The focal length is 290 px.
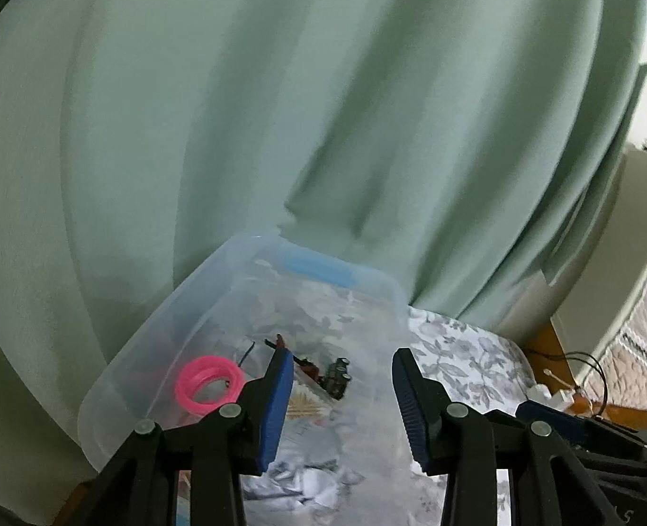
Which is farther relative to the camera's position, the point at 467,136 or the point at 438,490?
the point at 467,136

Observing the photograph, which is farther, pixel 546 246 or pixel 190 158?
pixel 546 246

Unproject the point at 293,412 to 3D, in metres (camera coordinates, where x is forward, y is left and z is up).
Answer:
(0.279, 0.033, -0.158)

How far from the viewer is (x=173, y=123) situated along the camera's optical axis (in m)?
0.23

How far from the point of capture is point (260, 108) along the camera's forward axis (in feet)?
1.11

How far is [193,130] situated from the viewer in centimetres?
33.5

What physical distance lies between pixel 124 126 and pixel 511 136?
501mm

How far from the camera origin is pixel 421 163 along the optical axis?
403 mm

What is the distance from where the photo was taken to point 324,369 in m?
0.39

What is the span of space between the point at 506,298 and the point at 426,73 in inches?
18.21

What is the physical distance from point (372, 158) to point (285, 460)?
0.40 meters

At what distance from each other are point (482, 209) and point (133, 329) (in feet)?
1.78

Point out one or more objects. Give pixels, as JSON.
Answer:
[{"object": "pink ring", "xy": [207, 385]}, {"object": "clear plastic container", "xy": [119, 373]}]

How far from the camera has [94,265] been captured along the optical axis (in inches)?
8.45

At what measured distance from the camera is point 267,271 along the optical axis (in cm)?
35.4

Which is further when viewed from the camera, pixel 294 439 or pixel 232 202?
pixel 232 202

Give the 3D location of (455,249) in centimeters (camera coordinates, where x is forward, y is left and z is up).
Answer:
(47.2, -23.0, 2.7)

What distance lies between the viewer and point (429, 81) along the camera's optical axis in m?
0.33
